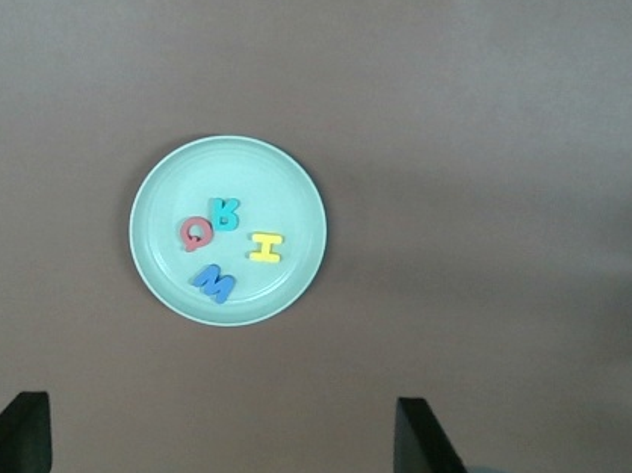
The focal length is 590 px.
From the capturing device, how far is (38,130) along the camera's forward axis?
0.563 meters

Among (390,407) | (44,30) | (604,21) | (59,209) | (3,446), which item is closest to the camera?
(3,446)

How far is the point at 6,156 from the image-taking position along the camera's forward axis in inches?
22.22

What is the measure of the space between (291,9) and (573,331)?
48.6cm

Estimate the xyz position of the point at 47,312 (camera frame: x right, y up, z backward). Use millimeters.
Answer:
(-289, -82, -610)

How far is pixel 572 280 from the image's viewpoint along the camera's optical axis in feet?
2.287

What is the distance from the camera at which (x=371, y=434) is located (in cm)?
70.6

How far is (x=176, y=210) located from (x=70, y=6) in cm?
22.7

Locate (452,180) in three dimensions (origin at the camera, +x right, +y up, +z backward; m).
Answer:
(0.146, 0.061, -0.645)

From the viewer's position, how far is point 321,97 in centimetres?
60.1

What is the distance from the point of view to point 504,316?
0.695m

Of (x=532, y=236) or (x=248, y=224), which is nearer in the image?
(x=248, y=224)

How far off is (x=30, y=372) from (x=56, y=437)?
3.28 inches

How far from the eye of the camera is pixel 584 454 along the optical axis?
2.488 feet

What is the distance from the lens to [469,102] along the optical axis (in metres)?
0.627

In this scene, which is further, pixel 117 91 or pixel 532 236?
pixel 532 236

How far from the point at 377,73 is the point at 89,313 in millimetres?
397

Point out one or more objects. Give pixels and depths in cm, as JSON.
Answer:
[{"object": "mint plate", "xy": [179, 186], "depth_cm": 59.4}]
